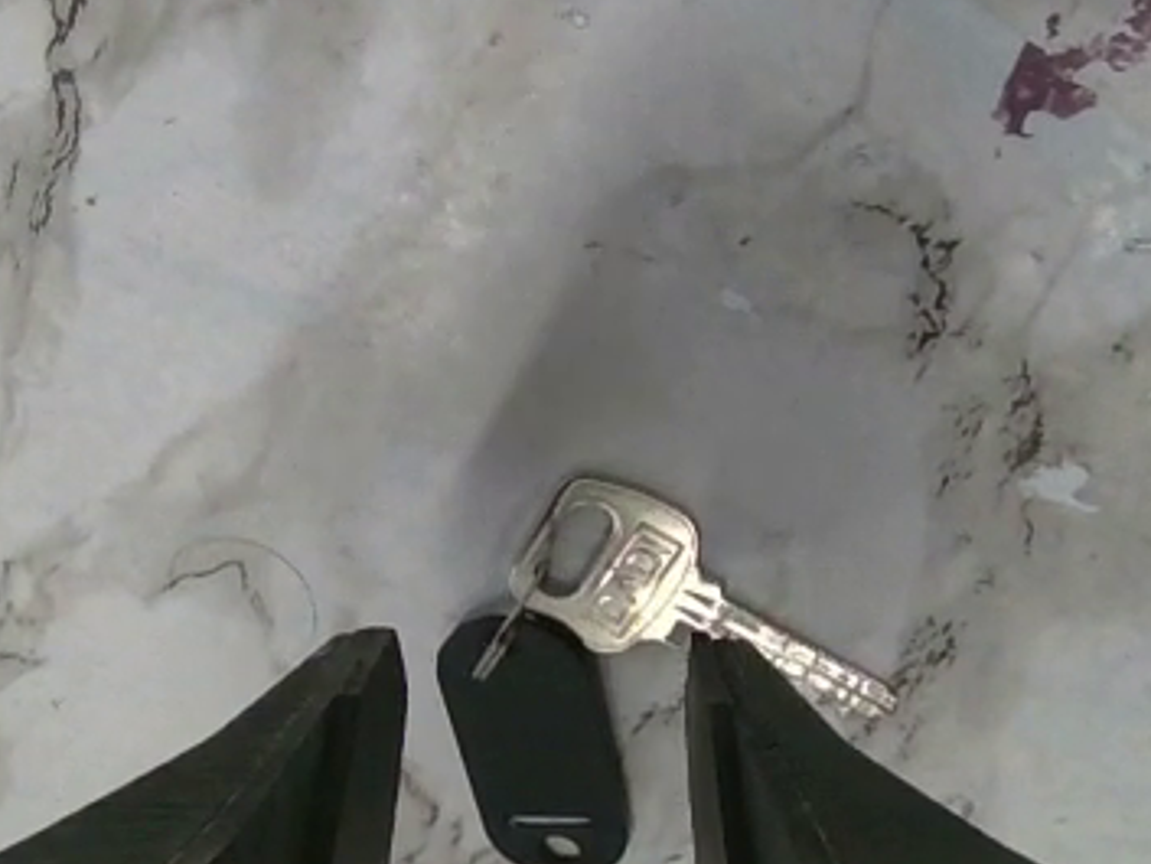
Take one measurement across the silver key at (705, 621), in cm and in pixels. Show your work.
Actual size ≈ 5.0 cm
Endpoints: (543, 525), (865, 716)
Size in the image = √((865 - 543)² + (716 - 525)²) = 374 px
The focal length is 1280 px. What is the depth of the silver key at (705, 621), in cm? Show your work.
Depth = focal length · actual size / size in the image = 1280 · 5.0 / 374 = 17.1 cm
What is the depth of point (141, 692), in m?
0.192
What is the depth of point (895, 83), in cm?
13.2
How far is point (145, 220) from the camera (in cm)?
15.4
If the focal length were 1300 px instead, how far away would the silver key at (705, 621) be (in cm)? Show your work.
Depth = focal length · actual size / size in the image = 1300 · 5.0 / 374 = 17.4 cm
